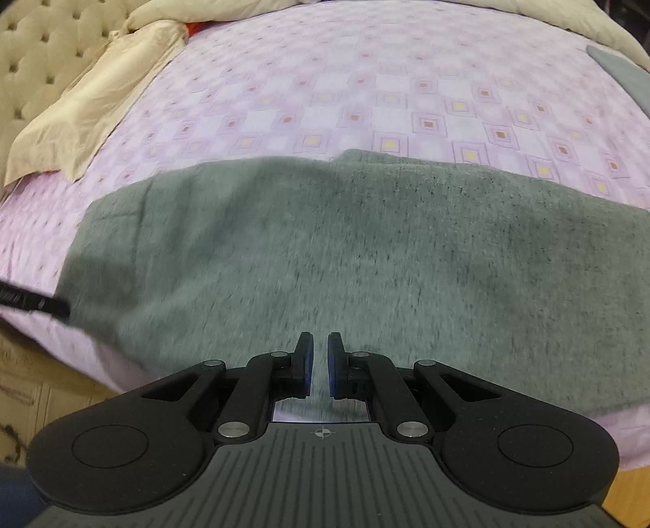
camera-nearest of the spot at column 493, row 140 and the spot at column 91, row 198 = The spot at column 493, row 140.
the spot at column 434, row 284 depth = 8 inches.
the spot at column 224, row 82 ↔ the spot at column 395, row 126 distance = 12 inches.
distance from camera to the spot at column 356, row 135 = 11 inches.
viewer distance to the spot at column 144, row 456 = 2 inches.
